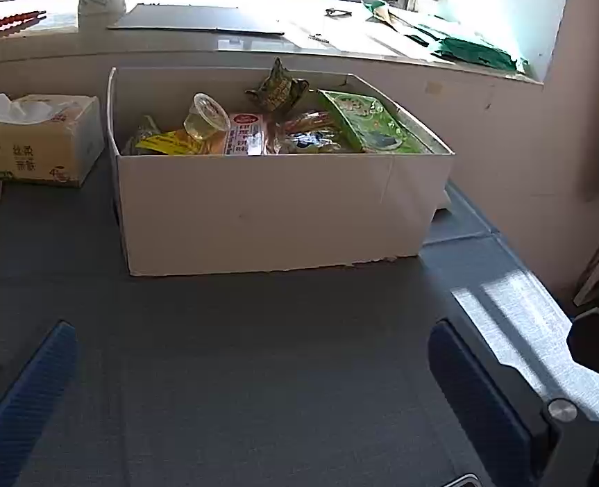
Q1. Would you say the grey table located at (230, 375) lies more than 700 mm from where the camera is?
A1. no

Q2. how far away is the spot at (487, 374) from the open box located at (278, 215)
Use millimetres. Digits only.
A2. 266

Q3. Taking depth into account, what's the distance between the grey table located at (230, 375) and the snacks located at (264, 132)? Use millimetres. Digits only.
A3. 242

